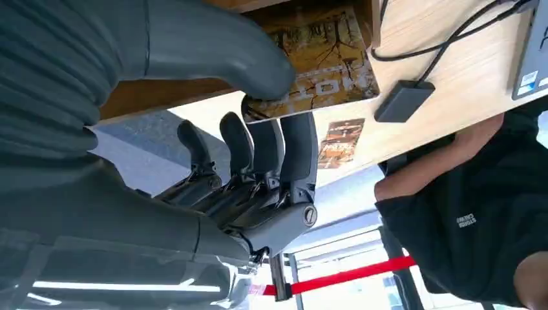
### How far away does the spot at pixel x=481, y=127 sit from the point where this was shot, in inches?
23.4 inches

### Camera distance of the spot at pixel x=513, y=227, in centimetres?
56.5 centimetres

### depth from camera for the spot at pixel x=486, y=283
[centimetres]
57.9 centimetres

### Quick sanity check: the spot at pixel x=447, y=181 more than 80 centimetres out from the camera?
No

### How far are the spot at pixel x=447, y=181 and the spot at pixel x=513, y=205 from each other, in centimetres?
12.6 centimetres

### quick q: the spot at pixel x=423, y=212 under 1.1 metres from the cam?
Yes

